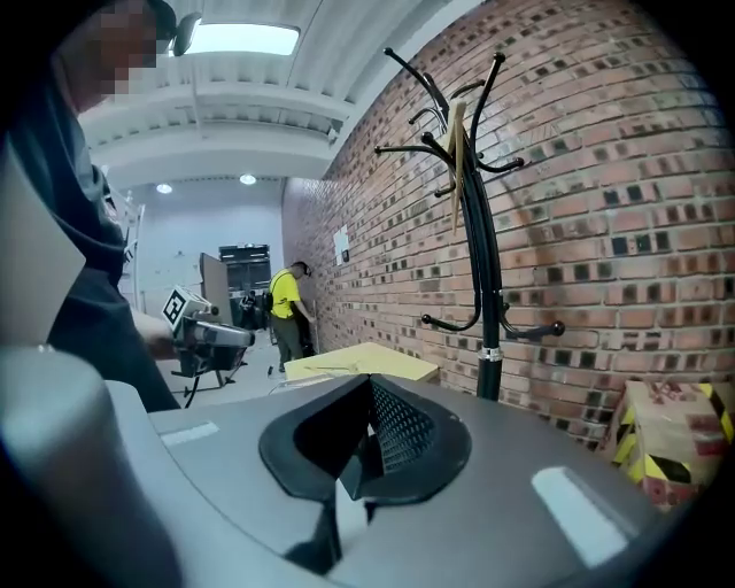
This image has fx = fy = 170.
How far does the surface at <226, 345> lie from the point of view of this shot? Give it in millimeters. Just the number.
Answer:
224
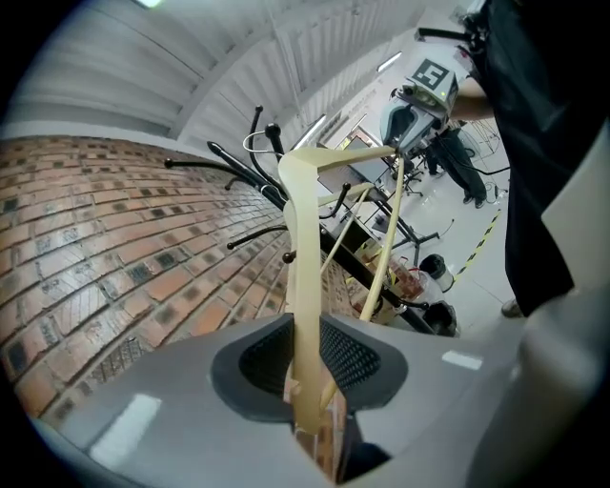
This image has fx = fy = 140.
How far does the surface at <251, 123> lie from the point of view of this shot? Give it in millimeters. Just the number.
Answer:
1703
